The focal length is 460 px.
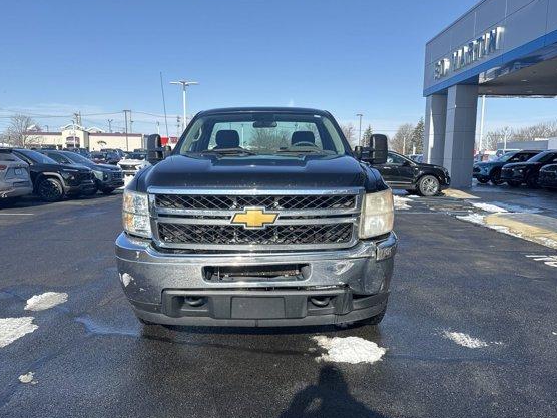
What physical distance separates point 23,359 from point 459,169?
64.6 feet

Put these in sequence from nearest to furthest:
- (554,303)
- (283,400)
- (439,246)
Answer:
1. (283,400)
2. (554,303)
3. (439,246)

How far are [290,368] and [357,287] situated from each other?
76cm

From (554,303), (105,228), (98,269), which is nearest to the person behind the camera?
(554,303)

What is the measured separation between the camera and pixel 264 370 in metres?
3.13

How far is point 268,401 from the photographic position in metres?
2.76

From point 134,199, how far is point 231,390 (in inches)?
56.3

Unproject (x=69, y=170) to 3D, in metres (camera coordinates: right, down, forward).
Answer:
(-6.53, -1.19, 14.17)

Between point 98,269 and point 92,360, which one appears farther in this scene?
point 98,269

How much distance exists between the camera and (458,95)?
19.4m

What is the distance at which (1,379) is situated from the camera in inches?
116

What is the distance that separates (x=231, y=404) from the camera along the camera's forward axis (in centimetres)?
272

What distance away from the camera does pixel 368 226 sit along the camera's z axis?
311 cm

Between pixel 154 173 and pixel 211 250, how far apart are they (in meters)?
0.74

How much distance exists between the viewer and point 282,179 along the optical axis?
9.84 feet

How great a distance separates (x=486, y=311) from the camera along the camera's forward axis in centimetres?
437

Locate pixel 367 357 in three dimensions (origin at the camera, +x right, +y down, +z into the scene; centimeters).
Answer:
(65, 108, 332)

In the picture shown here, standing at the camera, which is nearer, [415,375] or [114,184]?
[415,375]

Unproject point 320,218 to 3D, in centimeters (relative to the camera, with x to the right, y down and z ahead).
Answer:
(27, 6, 297)

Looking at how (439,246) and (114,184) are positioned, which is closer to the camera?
(439,246)

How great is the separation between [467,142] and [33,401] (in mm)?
19938

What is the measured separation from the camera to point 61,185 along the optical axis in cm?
1402

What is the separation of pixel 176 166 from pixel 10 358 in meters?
1.83
